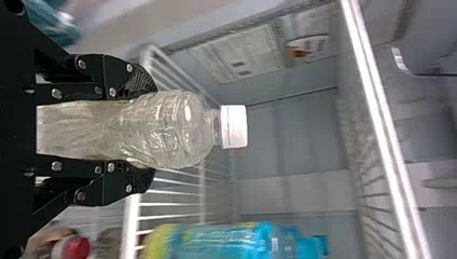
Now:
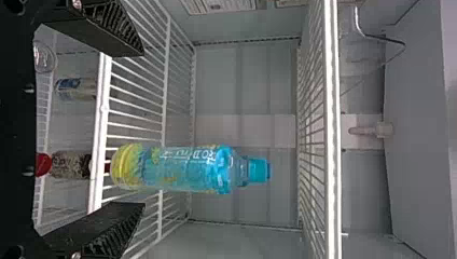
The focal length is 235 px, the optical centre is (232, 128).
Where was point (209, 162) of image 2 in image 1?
[247, 246]
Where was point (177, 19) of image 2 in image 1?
[208, 89]
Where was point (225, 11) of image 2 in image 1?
[255, 75]
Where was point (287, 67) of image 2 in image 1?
[329, 119]
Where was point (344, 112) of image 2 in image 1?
[410, 161]
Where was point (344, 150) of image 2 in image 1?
[423, 209]
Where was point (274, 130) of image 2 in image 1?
[326, 190]
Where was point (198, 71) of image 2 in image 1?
hidden
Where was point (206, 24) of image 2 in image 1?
[237, 89]
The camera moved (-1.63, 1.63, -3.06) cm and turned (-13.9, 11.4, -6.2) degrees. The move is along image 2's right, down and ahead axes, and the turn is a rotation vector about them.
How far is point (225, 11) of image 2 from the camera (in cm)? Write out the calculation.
In image 1: (255, 75)
Lens distortion: small
Without the rotation = (255, 75) rotated by (13.9, -11.4, 6.2) degrees = (217, 11)
Shift in x = 217 - 225 = -8 px, too small to triangulate
Depth ~ 47.5 cm
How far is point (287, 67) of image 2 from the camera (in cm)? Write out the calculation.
In image 1: (329, 119)
Lens distortion: small
Without the rotation = (329, 119) rotated by (13.9, -11.4, 6.2) degrees = (283, 70)
Shift in x = 283 - 287 = -4 px, too small to triangulate
Depth ~ 60.8 cm
